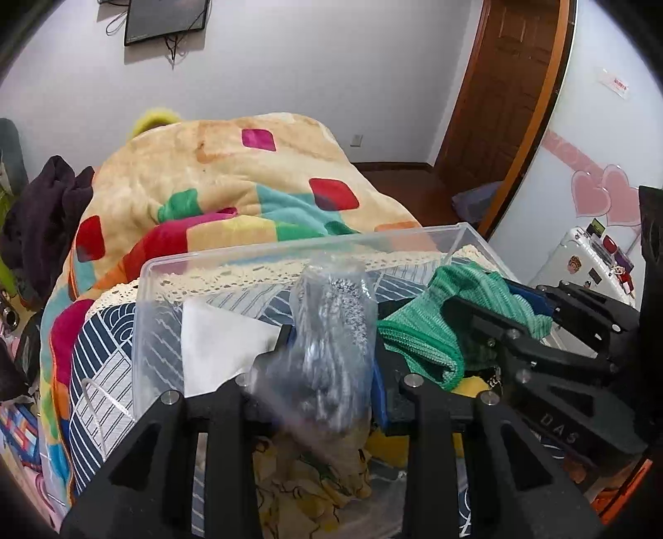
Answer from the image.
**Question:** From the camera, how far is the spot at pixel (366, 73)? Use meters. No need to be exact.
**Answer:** About 1.24 m

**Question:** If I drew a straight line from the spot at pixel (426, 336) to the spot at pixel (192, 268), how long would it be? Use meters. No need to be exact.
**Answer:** About 0.13 m

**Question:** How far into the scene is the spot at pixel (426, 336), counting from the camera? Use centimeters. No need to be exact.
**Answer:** About 12 cm

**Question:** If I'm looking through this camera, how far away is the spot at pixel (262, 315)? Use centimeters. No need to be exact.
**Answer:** About 19 cm

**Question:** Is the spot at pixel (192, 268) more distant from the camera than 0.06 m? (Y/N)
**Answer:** Y

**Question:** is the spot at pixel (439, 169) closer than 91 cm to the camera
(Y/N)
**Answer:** N

